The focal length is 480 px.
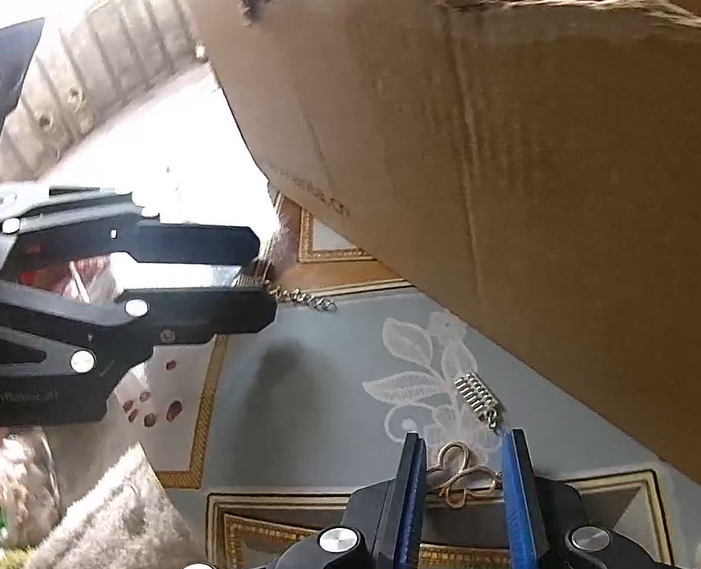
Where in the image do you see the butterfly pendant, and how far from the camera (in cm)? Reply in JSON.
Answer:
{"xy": [462, 480], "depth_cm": 13.4}

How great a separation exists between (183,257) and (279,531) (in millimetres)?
131

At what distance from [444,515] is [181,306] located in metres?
0.117

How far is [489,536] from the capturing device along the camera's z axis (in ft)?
0.395

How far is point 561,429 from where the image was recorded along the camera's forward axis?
0.441 ft

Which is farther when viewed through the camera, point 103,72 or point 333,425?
point 103,72

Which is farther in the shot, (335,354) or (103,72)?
(103,72)

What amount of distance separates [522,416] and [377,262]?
9.0 cm

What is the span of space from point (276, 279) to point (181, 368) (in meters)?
0.058

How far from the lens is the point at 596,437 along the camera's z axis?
0.129 meters

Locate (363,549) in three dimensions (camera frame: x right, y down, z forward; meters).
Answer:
(0.000, 0.047, 0.076)

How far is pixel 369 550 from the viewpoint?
7.9 centimetres

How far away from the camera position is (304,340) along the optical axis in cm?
18.8

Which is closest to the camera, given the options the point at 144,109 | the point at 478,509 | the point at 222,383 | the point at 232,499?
the point at 478,509

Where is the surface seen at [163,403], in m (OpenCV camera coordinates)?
(-0.083, 0.048, 0.190)

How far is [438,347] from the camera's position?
0.168 m

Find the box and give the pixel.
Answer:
(613,173)

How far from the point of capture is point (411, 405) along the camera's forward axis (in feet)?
0.514

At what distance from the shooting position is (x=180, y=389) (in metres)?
0.192
